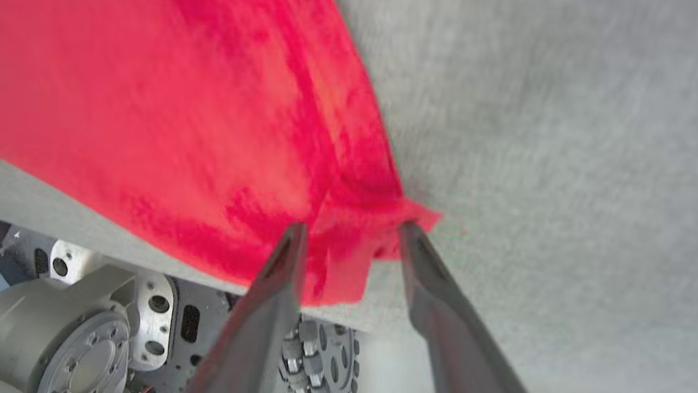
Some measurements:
Which is farther out, the spot at (177, 102) or the spot at (655, 186)?
Answer: the spot at (177, 102)
Which is farther out, the spot at (579, 275) or the spot at (590, 2)?
Answer: the spot at (579, 275)
Which is farther out, the spot at (644, 387) or the spot at (574, 76)?
Answer: the spot at (644, 387)
Find the depth of the spot at (505, 239). Answer in meters.
Answer: 0.118 metres
Estimate the real-world distance between the spot at (177, 102) and the spot at (579, 275). Answer in meters.
Answer: 0.158 metres
